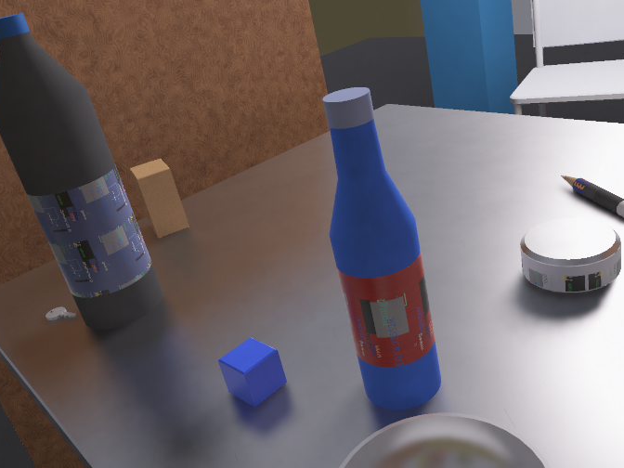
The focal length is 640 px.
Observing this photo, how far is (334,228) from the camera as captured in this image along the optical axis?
1.398ft

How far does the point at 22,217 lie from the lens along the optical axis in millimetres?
1018

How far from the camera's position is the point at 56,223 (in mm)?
621

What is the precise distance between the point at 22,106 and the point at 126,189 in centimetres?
54.9

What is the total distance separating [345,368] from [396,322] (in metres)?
0.11

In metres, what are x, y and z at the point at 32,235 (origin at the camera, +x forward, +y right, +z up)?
(1.033, -0.447, -0.002)

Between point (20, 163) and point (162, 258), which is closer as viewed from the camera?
point (20, 163)

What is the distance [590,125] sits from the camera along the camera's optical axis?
2.913 ft

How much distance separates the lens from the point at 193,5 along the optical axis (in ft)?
3.68

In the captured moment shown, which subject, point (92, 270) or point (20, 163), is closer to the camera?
point (20, 163)

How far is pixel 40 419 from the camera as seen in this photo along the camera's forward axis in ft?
3.63

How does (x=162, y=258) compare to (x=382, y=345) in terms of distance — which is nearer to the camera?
(x=382, y=345)

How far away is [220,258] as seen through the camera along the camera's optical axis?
76.5 centimetres

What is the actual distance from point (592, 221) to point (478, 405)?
9.11 inches

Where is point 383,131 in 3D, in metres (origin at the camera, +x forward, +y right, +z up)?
(1.065, 0.119, 0.172)

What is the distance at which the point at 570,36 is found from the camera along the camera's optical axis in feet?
8.13

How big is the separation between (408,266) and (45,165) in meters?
0.36
